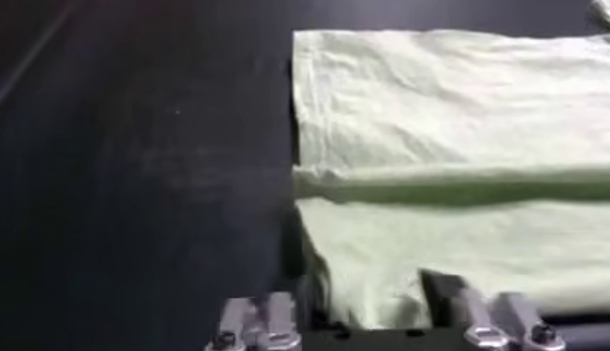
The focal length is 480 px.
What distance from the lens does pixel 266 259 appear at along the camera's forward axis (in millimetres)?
267

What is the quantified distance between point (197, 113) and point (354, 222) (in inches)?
6.17

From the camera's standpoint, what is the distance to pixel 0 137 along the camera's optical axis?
1.136 ft

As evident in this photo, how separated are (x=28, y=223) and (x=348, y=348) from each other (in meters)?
0.21

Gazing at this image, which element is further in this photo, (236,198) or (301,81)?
(301,81)

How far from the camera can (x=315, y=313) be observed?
0.851ft

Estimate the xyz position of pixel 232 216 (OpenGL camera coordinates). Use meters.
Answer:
(-0.042, -0.024, -0.290)

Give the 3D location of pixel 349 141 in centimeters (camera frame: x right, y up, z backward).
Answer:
(3.1, 2.3, -32.5)

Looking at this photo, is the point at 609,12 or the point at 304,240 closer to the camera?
the point at 304,240

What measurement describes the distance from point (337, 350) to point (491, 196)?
16.8 centimetres

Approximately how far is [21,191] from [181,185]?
0.09 metres

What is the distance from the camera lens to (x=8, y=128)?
1.159 ft

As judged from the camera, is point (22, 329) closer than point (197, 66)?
Yes

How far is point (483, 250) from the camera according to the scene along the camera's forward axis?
26.8 centimetres

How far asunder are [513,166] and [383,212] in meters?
0.09

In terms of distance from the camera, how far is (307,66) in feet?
1.31

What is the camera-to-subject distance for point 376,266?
10.36 inches

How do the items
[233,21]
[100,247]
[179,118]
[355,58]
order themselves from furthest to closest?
[233,21] > [355,58] > [179,118] > [100,247]

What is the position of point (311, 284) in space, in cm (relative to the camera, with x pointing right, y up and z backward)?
(0.4, -6.0, -26.7)

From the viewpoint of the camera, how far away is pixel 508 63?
411 millimetres

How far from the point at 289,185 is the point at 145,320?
0.378ft

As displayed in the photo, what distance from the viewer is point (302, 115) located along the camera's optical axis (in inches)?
13.81

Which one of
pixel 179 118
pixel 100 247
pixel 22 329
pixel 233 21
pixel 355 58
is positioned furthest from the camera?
pixel 233 21
